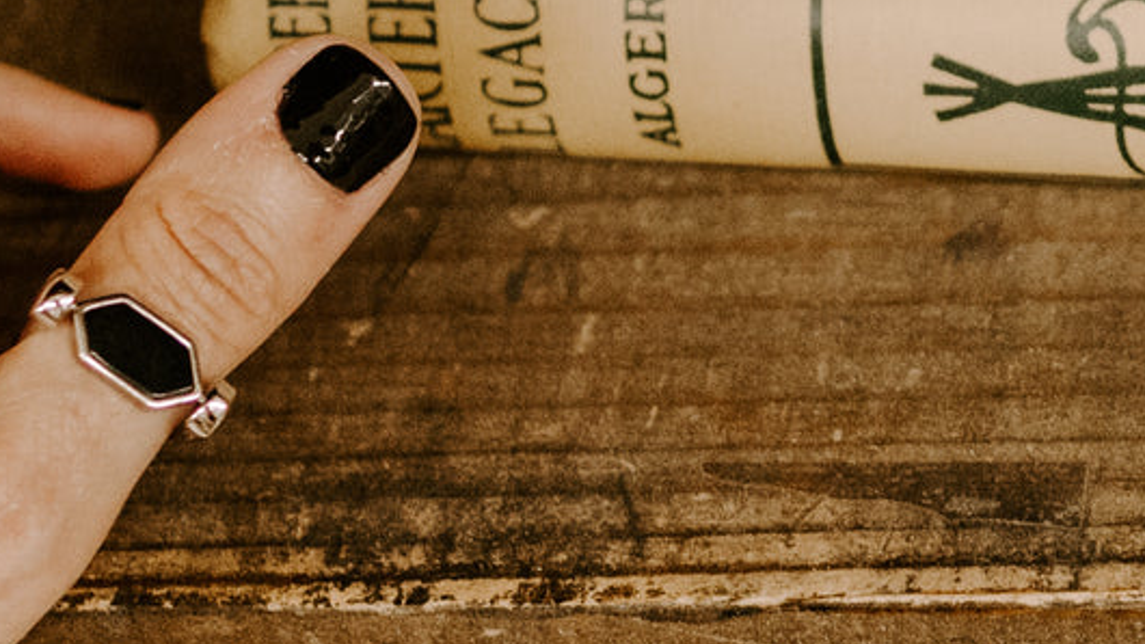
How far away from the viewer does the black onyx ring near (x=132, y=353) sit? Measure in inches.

18

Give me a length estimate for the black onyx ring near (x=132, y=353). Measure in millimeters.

21

